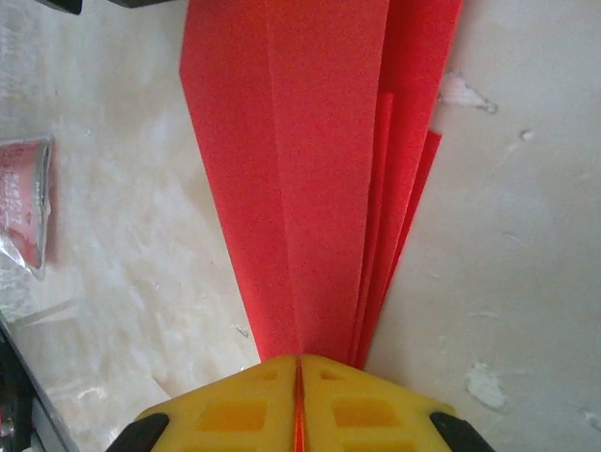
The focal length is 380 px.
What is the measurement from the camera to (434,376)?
0.247 ft

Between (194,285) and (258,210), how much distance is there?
4.3cm

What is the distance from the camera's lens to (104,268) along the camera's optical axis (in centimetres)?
18.1

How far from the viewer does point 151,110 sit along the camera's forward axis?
14.7 centimetres

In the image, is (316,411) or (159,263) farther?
(159,263)

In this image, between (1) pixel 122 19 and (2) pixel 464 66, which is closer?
(2) pixel 464 66

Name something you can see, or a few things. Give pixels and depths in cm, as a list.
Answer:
- paper plane (320, 139): 8.7 cm

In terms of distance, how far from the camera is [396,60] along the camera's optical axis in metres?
0.075

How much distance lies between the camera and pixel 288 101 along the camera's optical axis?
93mm

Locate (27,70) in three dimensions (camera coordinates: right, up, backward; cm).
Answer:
(-18.6, 10.6, -25.8)

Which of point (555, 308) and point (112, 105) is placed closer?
point (555, 308)

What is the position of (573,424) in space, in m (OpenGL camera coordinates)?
(0.044, -0.032, -0.060)

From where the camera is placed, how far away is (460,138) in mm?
71

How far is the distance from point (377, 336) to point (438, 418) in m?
0.024

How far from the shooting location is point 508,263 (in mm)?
66

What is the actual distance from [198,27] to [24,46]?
8.70 inches

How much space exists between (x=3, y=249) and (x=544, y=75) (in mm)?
331

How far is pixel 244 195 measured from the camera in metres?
0.108
